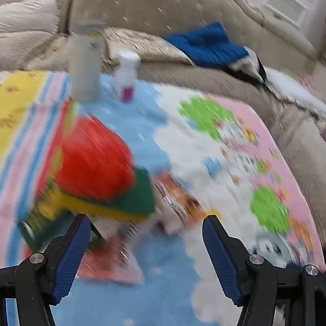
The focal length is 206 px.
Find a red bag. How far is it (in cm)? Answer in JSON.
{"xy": [95, 161], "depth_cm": 12.5}
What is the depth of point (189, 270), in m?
0.219
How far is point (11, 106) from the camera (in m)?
0.332
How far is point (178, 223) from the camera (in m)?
0.235
